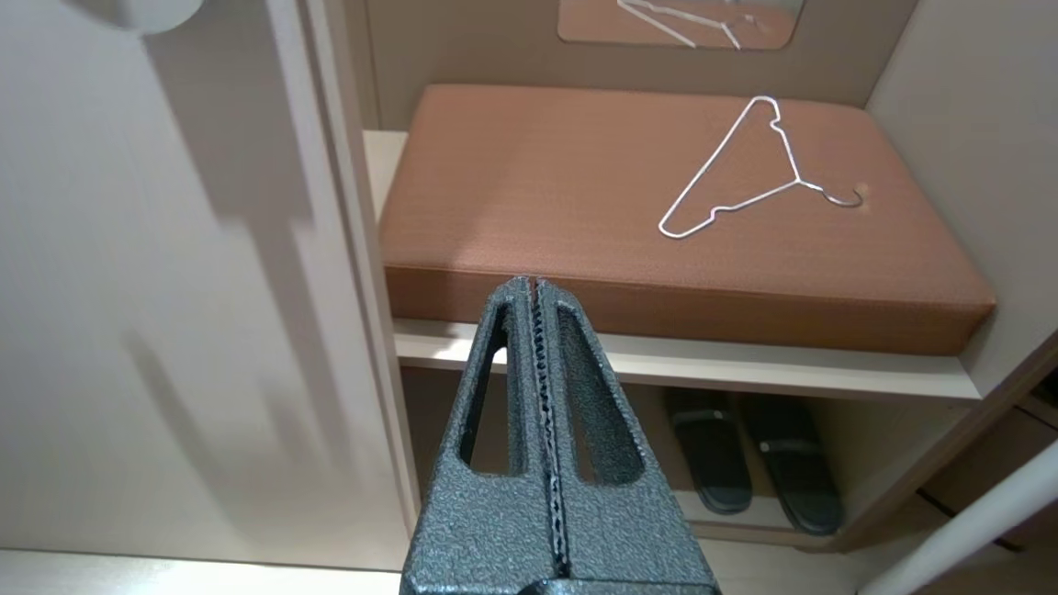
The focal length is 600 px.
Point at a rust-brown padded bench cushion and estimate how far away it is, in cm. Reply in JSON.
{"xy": [571, 182], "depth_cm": 76.3}
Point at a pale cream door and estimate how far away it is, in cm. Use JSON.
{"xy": [67, 319], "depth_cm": 53.4}
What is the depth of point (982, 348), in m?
0.67
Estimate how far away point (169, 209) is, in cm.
43.8
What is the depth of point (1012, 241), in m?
0.64
